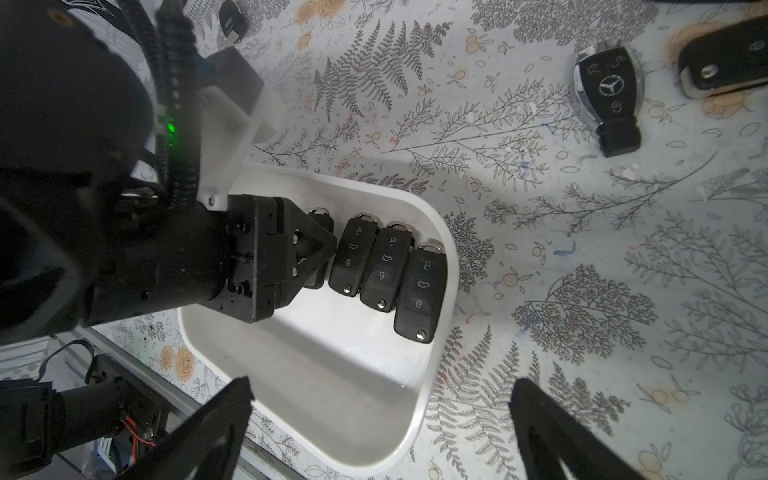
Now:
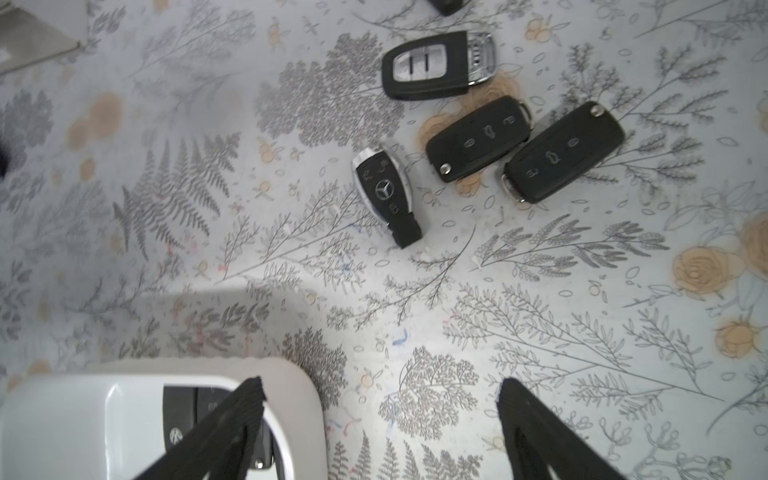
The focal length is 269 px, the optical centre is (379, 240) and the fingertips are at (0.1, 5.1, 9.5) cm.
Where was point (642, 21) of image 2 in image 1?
out of view
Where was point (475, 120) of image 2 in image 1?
out of view
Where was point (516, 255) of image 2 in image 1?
[766, 197]
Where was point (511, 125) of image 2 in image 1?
out of view
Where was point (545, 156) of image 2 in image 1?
out of view
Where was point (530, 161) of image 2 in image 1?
out of view
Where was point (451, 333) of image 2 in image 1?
[635, 261]
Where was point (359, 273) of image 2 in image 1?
[538, 173]
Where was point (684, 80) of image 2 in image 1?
out of view
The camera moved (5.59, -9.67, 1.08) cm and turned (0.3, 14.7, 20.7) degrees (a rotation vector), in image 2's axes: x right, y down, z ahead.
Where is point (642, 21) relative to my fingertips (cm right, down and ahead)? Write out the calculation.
Same point in image 1: out of view, so can't triangulate
Estimated depth: about 17.1 cm
Right of the camera: about 16.8 cm
Down from the camera: about -13.0 cm
From the fingertips = (right, down, depth) - fingertips = (16.8, -13.0, 17.1) - (0.1, 5.1, 9.5) = (16.7, -18.1, 7.6) cm
Between the fingers? no
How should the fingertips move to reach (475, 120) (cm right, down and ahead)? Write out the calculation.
Same point in image 1: out of view, so can't triangulate
Estimated depth: about 17.7 cm
Right of the camera: about 6.3 cm
Down from the camera: about -7.3 cm
From the fingertips = (right, down, depth) - fingertips = (6.3, -7.3, 17.7) - (0.1, 5.1, 9.5) = (6.2, -12.4, 8.2) cm
Between the fingers? no
